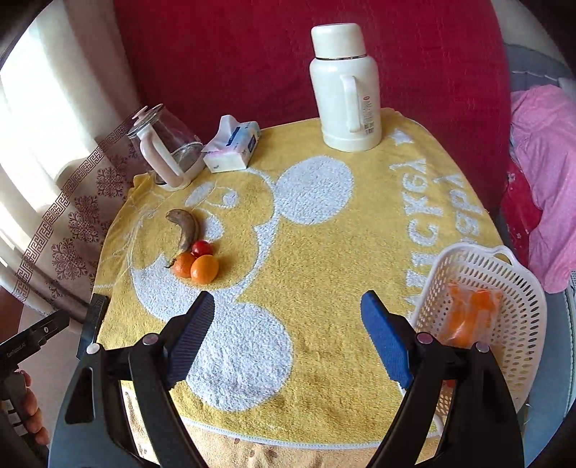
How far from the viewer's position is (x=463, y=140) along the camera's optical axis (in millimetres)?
658

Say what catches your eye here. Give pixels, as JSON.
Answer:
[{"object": "basket", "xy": [518, 288]}]

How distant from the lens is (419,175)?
31.6cm

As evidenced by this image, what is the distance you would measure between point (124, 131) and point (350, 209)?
947mm

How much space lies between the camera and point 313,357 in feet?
0.71

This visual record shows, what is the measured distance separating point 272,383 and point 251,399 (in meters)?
0.03

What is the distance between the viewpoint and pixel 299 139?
17.90 inches

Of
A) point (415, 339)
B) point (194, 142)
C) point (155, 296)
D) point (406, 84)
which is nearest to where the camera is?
point (415, 339)

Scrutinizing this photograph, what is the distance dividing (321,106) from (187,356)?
416 mm

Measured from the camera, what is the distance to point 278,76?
2.256ft

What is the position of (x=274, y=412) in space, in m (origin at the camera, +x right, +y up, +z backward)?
(-0.012, -0.192, -0.185)

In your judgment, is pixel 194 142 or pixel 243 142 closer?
pixel 243 142

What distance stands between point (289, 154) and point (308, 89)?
19.03 inches

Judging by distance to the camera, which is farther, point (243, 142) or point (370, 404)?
point (243, 142)

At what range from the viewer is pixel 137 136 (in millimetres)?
354

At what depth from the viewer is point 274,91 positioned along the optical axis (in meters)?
0.73

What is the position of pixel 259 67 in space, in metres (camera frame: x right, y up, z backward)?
(-0.099, 0.647, -0.668)

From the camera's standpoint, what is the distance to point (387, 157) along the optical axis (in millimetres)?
360
